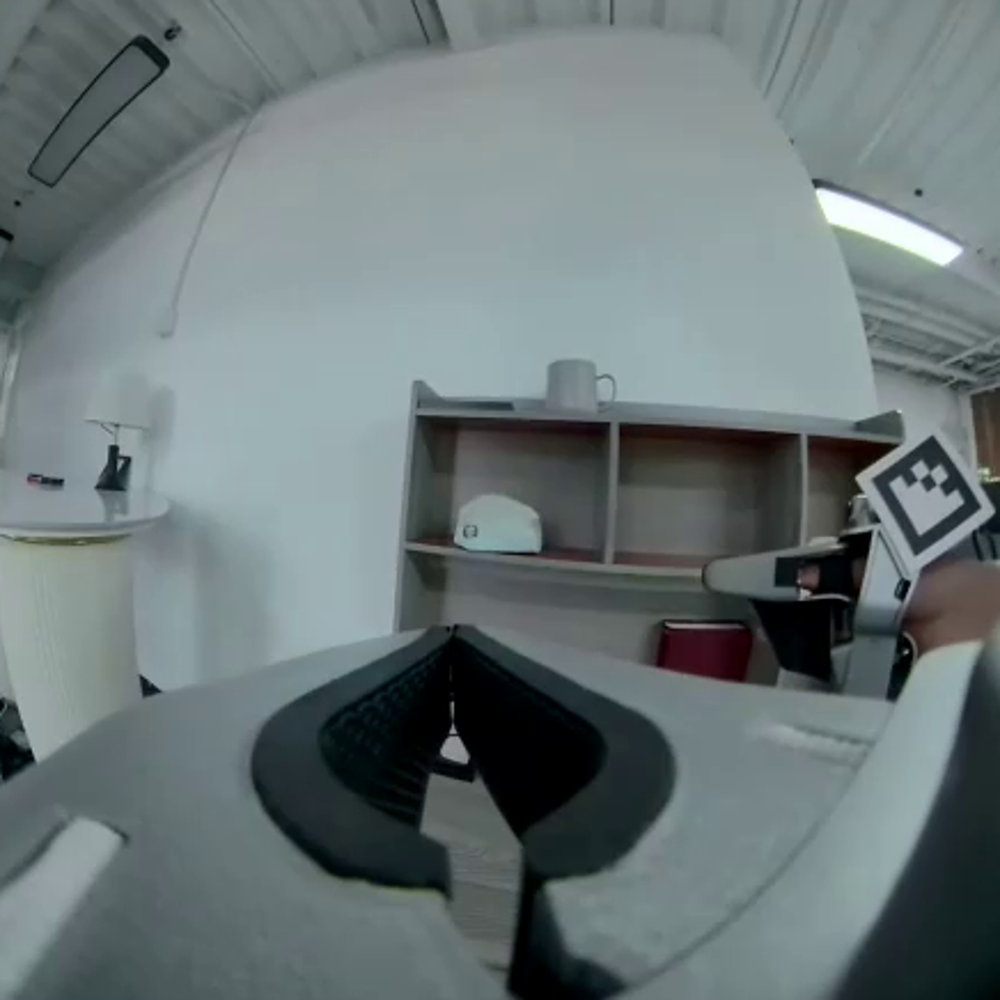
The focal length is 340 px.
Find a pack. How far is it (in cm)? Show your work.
Pixel: (496, 526)
Opposite edges: (455, 524), (540, 524)
Span in the image = 540 − 455 = 85 px
Real span ≈ 12.9 cm
Distance = focal length × real span / span in the image = 340 × 12.9 / 85 = 51.6 cm
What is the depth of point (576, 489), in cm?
60.8
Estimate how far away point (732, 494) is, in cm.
53.6
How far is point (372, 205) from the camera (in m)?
0.797
